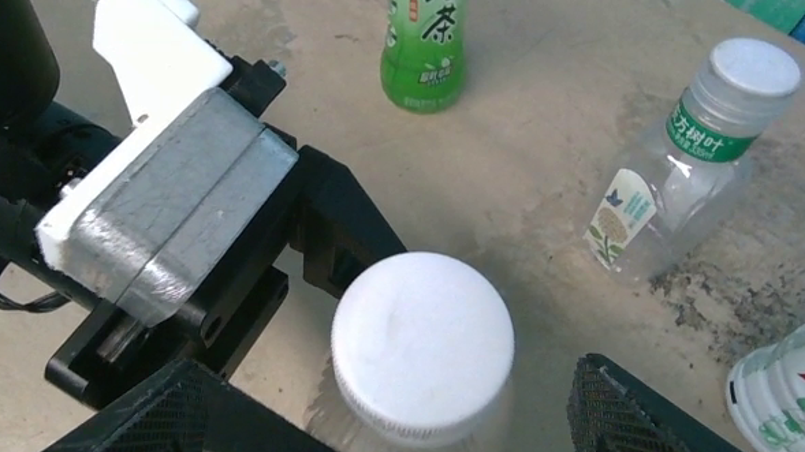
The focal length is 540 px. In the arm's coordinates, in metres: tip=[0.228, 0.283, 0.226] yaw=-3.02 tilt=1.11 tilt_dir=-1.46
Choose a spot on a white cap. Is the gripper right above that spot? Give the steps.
White cap: pixel (423, 347)
Going straight down, the gripper lands at: (385, 400)
Offset right in the picture ≈ 0.007 m
Offset up in the picture ≈ 0.010 m
Picture right, in the arm's axes = (cos(yaw), sin(yaw)) = (cos(-3.02), sin(-3.02)) = (-0.993, -0.121)
Picture up, in the arm's axes = (-sin(yaw), cos(yaw)) = (0.121, -0.993)
Move = offset right × picture right + offset up × picture up = 0.007 × (-0.993, -0.121) + 0.010 × (0.121, -0.993) = (-0.006, -0.011) m
New position = tip + move = (0.228, 0.283) + (-0.006, -0.011) = (0.222, 0.272) m
Length of the move = √((-0.006)² + (-0.011)²) = 0.013 m
Lined up (within 0.02 m)? 0.013 < 0.02, so yes
